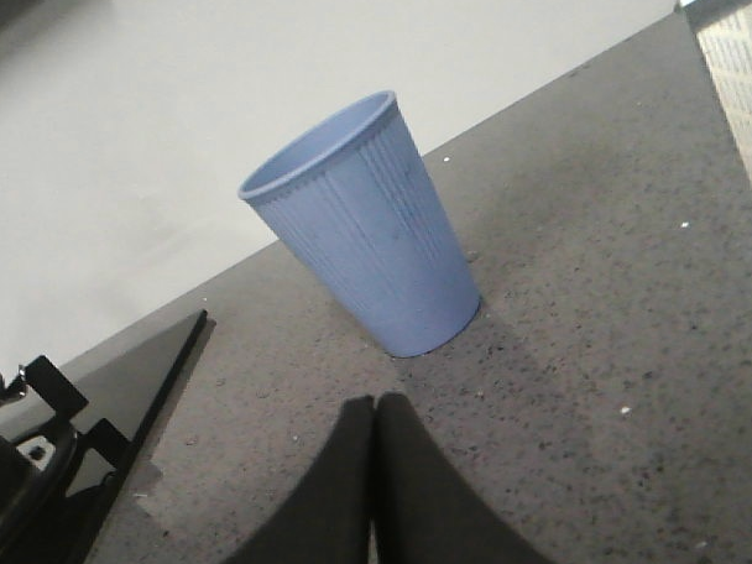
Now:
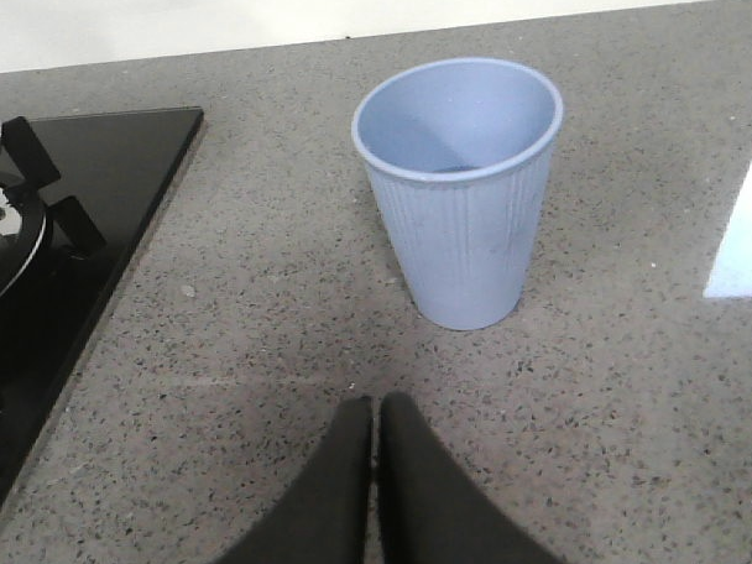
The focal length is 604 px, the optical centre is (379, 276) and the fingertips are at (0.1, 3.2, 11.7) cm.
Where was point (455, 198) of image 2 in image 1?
[321, 188]
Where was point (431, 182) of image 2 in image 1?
[291, 180]
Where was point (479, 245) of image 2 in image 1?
[376, 233]
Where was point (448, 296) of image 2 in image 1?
[390, 309]
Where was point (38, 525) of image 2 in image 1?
out of view
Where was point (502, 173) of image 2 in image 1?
[347, 148]
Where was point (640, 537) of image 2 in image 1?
[646, 431]
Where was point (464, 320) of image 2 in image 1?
[426, 336]
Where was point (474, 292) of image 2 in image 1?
[408, 292]
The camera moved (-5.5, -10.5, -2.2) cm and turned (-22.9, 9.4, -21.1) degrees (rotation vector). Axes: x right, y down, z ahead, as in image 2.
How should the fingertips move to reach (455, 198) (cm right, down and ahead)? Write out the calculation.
In image 1: (321, 188)
Lens distortion: small
Corrected for the turn = (321, 188) rotated by (22.9, -9.4, 21.1) degrees = (295, -131)
Disparity in y = -131 - 198 = -329 px
Pixels from centre = -131 - 276 = -407 px
Depth = (focal length * move down - pixels from centre * move ahead) / disparity = (604 * (-10.5) - (-407) * (-2.2)) / (-329) = (-6342 - 895.4) / (-329) = -7237.4 / (-329) = 22.0 cm
Right of the camera = (x - centre x) * depth / focal length = (455 - 379) * 22.0 / 604 = 2.8 cm
Down from the camera = (y - centre y) * depth / focal length = (198 - 276) * 22.0 / 604 = -2.8 cm
Offset = (right, down, depth) - fingertips = (2.8, -2.8, 22.0) - (0.1, 3.2, 11.7) = (2.7, -6.0, 10.3) cm
Would the fingertips close on that exact spot? no
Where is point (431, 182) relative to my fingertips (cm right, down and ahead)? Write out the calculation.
In image 1: (291, 180)
Lens distortion: small
Corrected for the turn = (291, 180) rotated by (22.9, -9.4, 21.1) degrees = (263, -158)
Disparity in y = -158 - 182 = -340 px
Pixels from centre = -158 - 276 = -434 px
Depth = (focal length * move down - pixels from centre * move ahead) / disparity = (604 * (-10.5) - (-434) * (-2.2)) / (-340) = (-6342 - 954.8) / (-340) = -7296.8 / (-340) = 21.5 cm
Right of the camera = (x - centre x) * depth / focal length = (431 - 379) * 21.5 / 604 = 1.9 cm
Down from the camera = (y - centre y) * depth / focal length = (182 - 276) * 21.5 / 604 = -3.3 cm
Offset = (right, down, depth) - fingertips = (1.9, -3.3, 21.5) - (0.1, 3.2, 11.7) = (1.8, -6.5, 9.8) cm
Would the fingertips close on that exact spot? no
